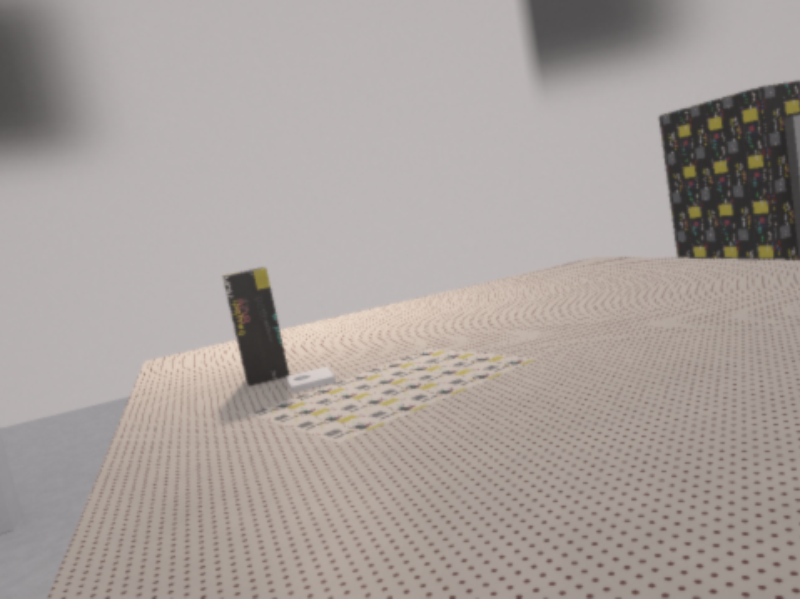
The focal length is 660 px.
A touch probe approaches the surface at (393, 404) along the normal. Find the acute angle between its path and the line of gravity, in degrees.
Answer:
0
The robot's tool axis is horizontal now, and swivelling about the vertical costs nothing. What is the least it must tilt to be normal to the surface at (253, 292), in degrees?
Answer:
0
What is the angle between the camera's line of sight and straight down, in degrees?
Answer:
82
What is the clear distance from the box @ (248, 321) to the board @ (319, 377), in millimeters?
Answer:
33
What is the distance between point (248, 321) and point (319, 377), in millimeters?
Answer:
147
